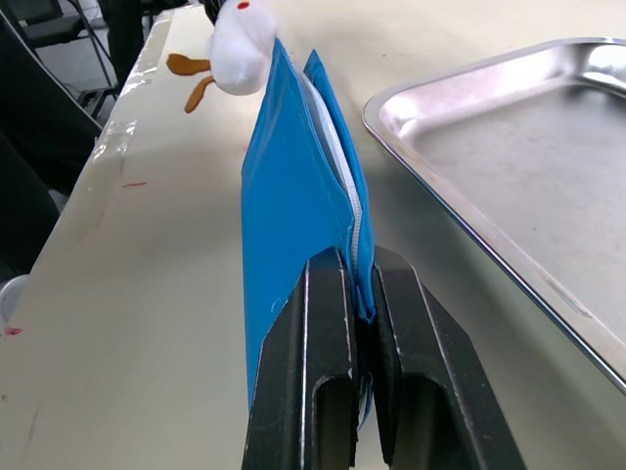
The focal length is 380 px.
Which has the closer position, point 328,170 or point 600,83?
point 328,170

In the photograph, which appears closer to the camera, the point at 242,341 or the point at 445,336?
the point at 445,336

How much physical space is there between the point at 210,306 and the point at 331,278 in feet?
0.344

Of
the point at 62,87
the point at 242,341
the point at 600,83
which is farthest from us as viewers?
the point at 62,87

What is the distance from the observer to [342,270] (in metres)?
0.077

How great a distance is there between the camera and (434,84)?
24.9cm

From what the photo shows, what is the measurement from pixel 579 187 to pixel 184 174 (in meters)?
0.226

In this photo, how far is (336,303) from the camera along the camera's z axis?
6.9cm

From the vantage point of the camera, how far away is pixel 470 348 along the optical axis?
64 mm

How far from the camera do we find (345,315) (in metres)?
0.066

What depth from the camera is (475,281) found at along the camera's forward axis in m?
0.157

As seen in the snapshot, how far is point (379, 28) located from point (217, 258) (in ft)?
1.132

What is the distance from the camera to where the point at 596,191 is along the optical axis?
0.191m

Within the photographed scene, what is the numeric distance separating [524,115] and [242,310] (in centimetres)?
21.9

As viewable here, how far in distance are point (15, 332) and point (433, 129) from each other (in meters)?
0.249

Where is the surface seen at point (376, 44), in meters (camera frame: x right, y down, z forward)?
(0.062, -0.183, 0.380)

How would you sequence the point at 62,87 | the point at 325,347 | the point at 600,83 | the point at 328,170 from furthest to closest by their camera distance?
the point at 62,87
the point at 600,83
the point at 328,170
the point at 325,347

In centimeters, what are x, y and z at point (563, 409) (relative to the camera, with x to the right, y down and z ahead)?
(7.7, 5.5, 11.8)

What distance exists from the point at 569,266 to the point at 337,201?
118 millimetres

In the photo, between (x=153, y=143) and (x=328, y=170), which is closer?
(x=328, y=170)

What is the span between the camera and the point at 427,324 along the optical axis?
66 millimetres

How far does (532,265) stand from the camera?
13.5cm

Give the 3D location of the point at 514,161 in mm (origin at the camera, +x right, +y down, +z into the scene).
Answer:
(113, -39, 216)
